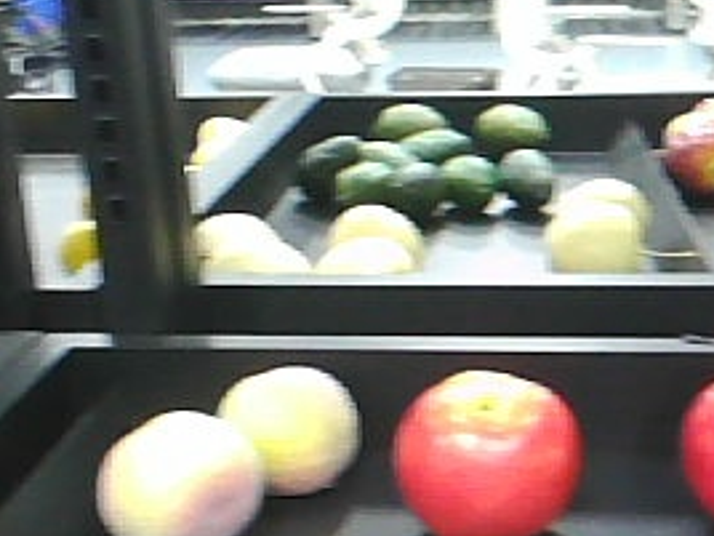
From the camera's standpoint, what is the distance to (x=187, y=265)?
89.1 centimetres

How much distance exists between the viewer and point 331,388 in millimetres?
776

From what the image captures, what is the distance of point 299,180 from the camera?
1.384 meters

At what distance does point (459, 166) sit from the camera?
1.311 metres

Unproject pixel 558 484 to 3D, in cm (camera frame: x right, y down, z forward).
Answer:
(10.4, 11.3, 68.1)

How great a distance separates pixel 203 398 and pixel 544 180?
1.839 feet

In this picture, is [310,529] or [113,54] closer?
[310,529]

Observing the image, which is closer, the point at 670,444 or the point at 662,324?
the point at 670,444

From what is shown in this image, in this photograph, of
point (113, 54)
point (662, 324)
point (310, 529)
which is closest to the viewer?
point (310, 529)

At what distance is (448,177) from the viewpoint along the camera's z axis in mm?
1299

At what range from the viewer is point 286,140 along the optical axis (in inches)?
56.32

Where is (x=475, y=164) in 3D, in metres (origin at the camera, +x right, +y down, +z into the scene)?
(0.116, -0.103, 1.315)

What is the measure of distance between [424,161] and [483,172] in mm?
114

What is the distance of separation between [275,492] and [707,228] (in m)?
0.625

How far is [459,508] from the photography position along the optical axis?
670 millimetres

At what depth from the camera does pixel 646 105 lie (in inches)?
59.69

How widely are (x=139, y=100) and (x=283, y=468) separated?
0.244m

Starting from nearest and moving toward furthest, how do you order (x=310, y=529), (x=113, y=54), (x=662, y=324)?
(x=310, y=529)
(x=113, y=54)
(x=662, y=324)

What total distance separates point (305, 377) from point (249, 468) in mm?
86

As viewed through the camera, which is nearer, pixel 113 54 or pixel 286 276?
pixel 113 54

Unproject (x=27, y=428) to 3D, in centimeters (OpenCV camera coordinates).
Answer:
(-18.8, 9.2, 76.9)

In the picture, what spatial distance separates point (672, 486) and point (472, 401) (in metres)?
0.151

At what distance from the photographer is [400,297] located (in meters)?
0.902
